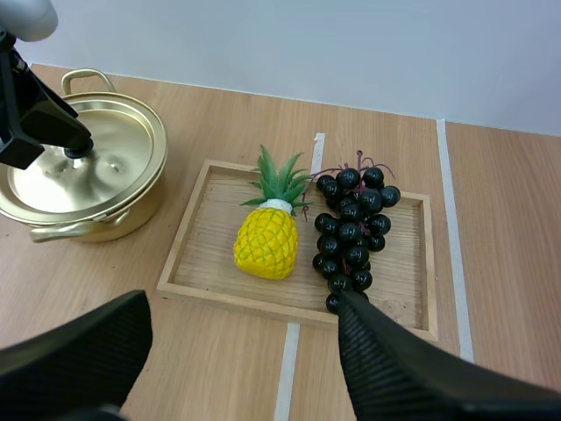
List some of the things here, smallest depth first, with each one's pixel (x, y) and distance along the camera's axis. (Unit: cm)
- yellow toy pineapple: [266, 246]; 29.9 cm
- gold metal pot: [106, 194]; 31.2 cm
- black grape bunch: [345, 243]; 31.9 cm
- wooden tray: [200, 267]; 34.7 cm

